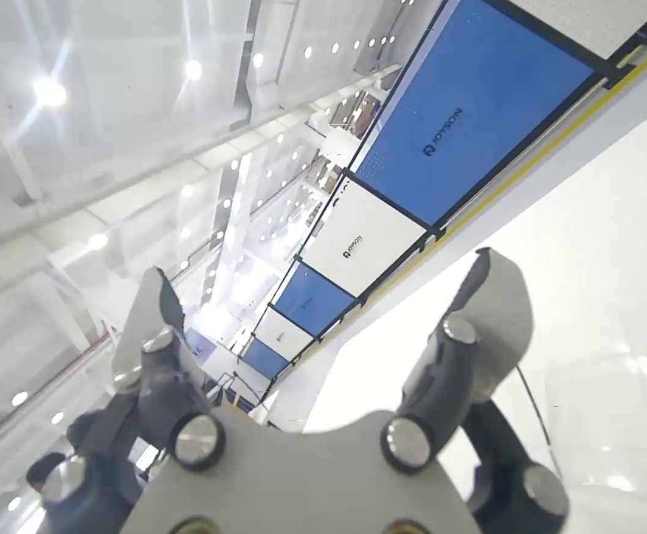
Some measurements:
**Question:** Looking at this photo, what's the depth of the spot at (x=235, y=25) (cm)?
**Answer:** 615.3 cm

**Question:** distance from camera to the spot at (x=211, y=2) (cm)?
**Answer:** 544.6 cm

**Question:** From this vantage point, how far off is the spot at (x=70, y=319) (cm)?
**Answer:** 606.7 cm

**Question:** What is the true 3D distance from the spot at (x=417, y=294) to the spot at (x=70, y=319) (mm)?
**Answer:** 8219 mm

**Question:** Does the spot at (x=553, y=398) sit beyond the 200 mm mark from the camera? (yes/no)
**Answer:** Yes

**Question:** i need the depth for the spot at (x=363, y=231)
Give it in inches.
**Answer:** 114.5 in

